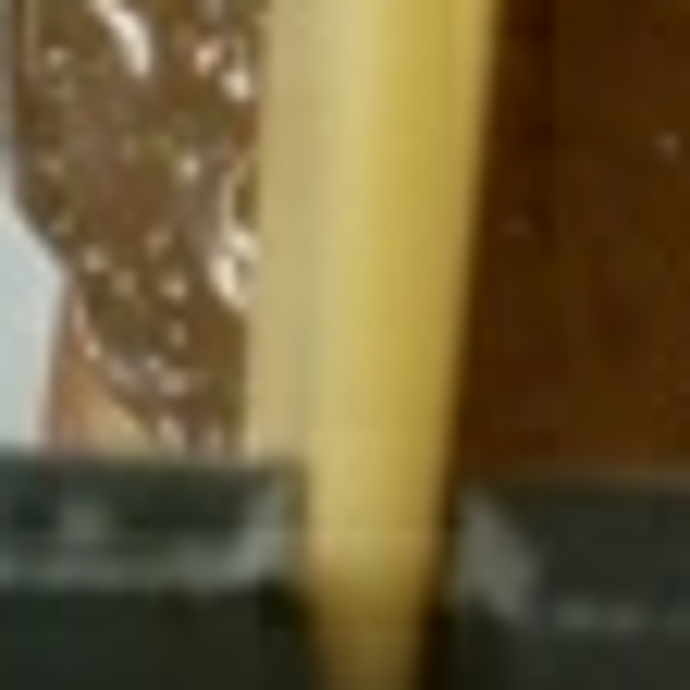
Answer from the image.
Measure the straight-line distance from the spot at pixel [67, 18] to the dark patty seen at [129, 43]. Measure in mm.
5 mm
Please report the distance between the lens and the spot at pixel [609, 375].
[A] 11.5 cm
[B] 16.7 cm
A
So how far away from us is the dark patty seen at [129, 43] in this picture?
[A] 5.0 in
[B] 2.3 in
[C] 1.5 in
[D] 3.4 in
A
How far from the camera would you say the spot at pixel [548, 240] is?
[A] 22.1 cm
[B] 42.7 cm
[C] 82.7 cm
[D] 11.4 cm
D
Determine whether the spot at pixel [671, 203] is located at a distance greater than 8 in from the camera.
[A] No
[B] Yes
A
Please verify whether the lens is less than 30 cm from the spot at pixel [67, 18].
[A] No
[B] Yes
B
